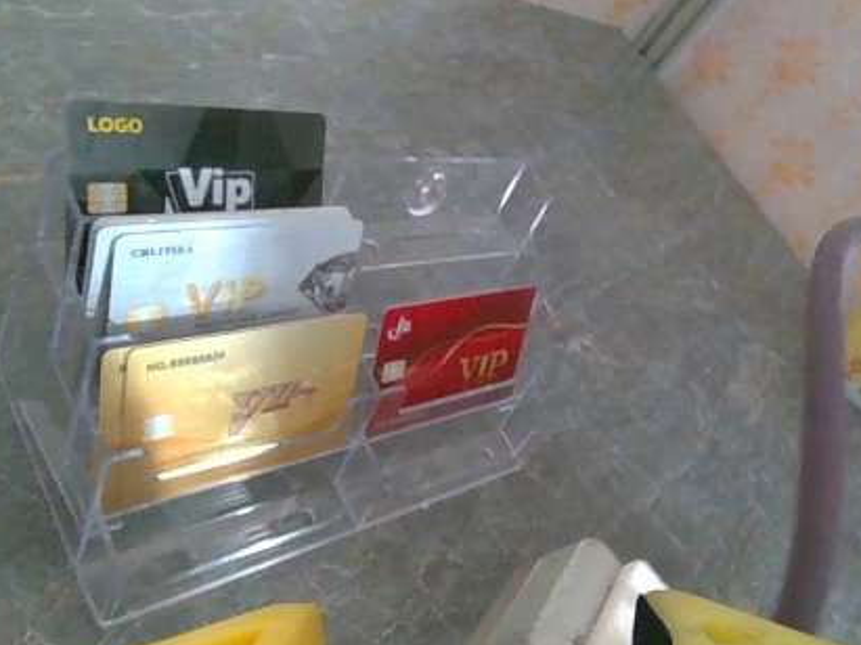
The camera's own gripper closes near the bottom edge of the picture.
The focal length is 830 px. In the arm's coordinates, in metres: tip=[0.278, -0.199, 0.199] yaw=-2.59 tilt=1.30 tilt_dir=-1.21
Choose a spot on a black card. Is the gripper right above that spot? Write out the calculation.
Black card: at (197, 164)
Going straight down, the gripper lands: below the image
Offset right in the image ≈ -0.046 m
Offset up in the image ≈ 0.170 m
Image right, in the arm's axes = (cos(yaw), sin(yaw)) = (cos(-2.59), sin(-2.59)) = (-0.852, -0.524)
Image up, in the arm's axes = (-sin(yaw), cos(yaw)) = (0.524, -0.852)
Move = offset right · image right + offset up · image up = -0.046 · (-0.852, -0.524) + 0.170 · (0.524, -0.852) = (0.128, -0.121) m
Goal = tip + move = (0.278, -0.199) + (0.128, -0.121) = (0.406, -0.320) m
Length of the move = √(0.128² + (-0.121)²) = 0.176 m
Lined up (within 0.02 m)? 0.176 ≥ 0.02, so no
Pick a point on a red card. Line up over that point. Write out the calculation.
Red card: at (449, 348)
Going straight down, the gripper lands: below the image
Offset right in the image ≈ 0.068 m
Offset up in the image ≈ 0.187 m
Image right, in the arm's axes = (cos(yaw), sin(yaw)) = (cos(-2.59), sin(-2.59)) = (-0.852, -0.524)
Image up, in the arm's axes = (-sin(yaw), cos(yaw)) = (0.524, -0.852)
Move = offset right · image right + offset up · image up = 0.068 · (-0.852, -0.524) + 0.187 · (0.524, -0.852) = (0.040, -0.195) m
Goal = tip + move = (0.278, -0.199) + (0.040, -0.195) = (0.318, -0.394) m
Length of the move = √(0.040² + (-0.195)²) = 0.199 m
Lined up already (within 0.02 m)? 0.199 ≥ 0.02, so no
